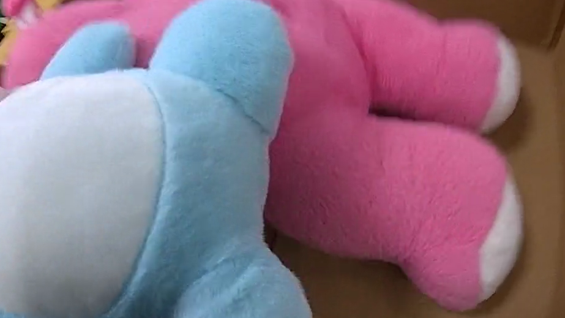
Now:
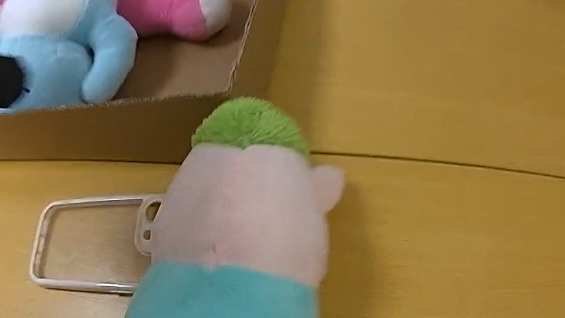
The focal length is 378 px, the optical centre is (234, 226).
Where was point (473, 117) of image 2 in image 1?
out of view
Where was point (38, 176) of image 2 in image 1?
out of view
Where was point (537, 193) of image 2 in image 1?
out of view
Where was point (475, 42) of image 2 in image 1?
out of view
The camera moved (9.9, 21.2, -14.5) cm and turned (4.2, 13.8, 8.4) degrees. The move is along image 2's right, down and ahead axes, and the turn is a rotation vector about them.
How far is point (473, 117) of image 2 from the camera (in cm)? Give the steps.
Match in image 1: out of view, so can't triangulate
Estimated depth ≈ 26.0 cm
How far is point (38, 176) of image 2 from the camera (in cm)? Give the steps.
Match in image 1: out of view, so can't triangulate
Estimated depth ≈ 32.8 cm
